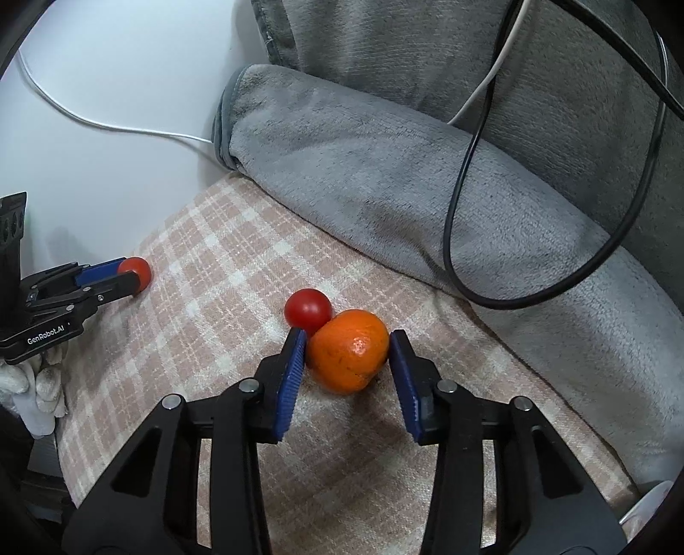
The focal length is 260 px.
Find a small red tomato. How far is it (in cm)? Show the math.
Pixel: (307, 309)
Endpoints: (290, 325), (325, 295)
Span in the image = sqrt((325 - 290)**2 + (325 - 295)**2) = 46 px
True span ~ 2.4 cm
Depth = focal length * true span / span in the image = 260 * 2.4 / 46 = 13.6 cm
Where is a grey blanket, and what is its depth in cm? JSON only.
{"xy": [369, 168], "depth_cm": 14.3}
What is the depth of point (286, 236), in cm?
18.2
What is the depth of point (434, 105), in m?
0.126
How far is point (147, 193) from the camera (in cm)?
20.5
